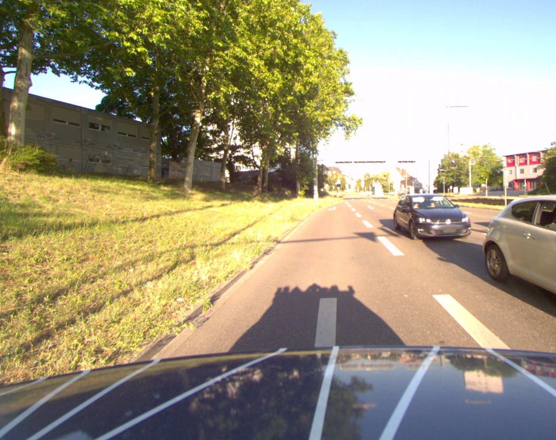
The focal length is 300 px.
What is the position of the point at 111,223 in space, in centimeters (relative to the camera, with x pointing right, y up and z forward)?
(-476, -6, 1010)

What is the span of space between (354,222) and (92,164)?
24.3 metres

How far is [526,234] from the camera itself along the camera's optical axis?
11.9 ft

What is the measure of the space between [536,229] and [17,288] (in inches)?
311

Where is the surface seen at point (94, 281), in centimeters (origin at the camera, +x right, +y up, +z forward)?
(-302, -102, 596)

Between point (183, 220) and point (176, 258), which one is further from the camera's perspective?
point (183, 220)

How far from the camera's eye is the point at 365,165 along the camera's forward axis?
3989 centimetres

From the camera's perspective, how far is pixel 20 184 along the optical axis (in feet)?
38.4

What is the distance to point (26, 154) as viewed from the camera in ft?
41.9

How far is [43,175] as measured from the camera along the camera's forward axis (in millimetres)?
13609

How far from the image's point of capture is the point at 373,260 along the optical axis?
713cm

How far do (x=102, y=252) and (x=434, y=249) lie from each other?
816 cm

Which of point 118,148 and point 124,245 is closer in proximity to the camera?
point 124,245

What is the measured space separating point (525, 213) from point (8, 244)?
29.9ft

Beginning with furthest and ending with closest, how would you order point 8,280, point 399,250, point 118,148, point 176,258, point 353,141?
point 353,141
point 118,148
point 399,250
point 176,258
point 8,280

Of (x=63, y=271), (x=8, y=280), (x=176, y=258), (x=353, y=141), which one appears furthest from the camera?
(x=353, y=141)

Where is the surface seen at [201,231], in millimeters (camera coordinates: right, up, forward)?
(-2522, -389, 11389)

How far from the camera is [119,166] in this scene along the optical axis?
31100 mm

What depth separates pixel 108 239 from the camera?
336 inches

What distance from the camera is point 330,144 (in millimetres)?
28941

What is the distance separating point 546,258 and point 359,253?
4.95 meters

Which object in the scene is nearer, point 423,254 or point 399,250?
point 423,254

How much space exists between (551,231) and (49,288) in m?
7.46
